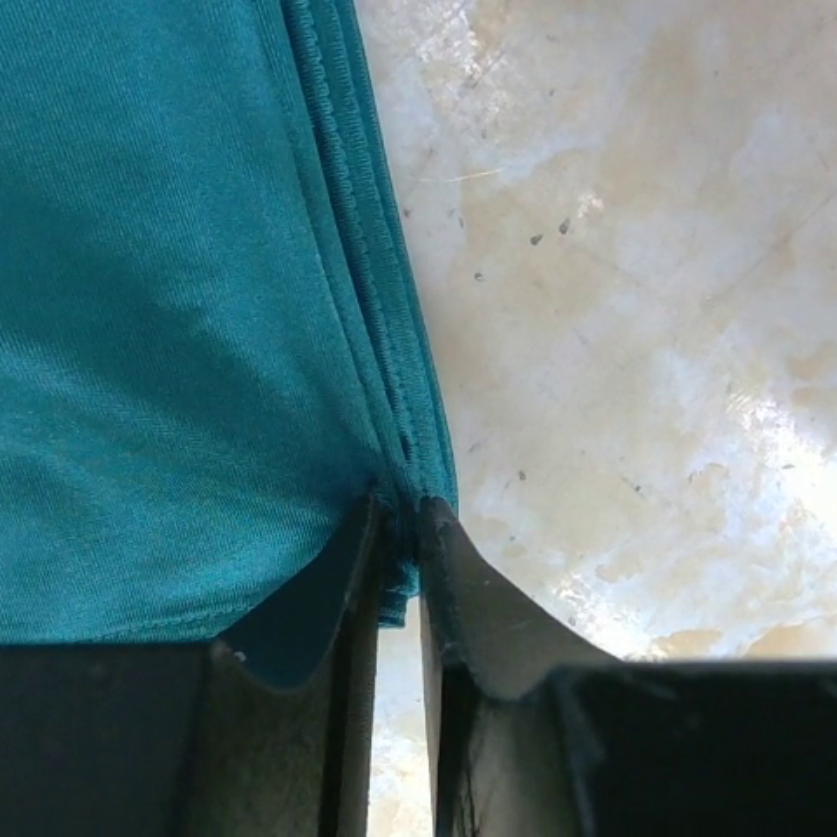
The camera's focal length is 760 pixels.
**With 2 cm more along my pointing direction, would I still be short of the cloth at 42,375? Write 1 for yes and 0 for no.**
0

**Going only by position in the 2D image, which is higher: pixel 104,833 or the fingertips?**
In the 2D image, the fingertips appear higher than pixel 104,833.

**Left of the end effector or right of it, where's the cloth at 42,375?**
It's left for the cloth at 42,375.

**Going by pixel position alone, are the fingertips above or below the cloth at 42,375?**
The fingertips appear below the cloth at 42,375 in the picture.

